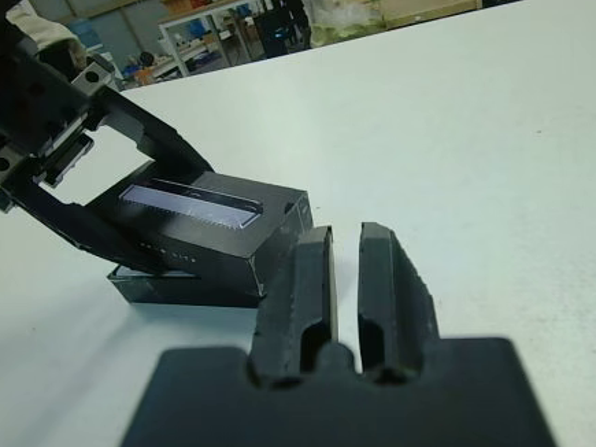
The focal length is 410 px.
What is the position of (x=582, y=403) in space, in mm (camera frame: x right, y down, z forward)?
(89, 56, 114)

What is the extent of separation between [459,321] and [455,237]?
56 mm

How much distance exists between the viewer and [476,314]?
157mm

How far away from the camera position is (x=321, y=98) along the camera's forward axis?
1.533 feet

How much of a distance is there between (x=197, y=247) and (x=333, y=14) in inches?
95.65

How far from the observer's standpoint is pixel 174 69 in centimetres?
417.8

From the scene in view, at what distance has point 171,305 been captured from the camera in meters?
0.235

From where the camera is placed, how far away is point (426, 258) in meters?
0.195

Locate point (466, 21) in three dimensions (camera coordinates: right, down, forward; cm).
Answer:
(22.6, -27.1, 54.1)

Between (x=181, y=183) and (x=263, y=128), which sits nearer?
(x=181, y=183)

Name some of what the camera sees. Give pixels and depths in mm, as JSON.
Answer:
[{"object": "box", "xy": [189, 285], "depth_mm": 219}]

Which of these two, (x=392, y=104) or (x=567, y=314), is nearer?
(x=567, y=314)

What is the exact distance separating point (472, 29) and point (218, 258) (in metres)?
0.473

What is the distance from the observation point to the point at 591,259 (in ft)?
0.519

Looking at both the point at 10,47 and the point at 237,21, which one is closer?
the point at 10,47

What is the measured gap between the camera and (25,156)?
0.221m

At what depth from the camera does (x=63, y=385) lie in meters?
0.209

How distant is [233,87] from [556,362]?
612mm
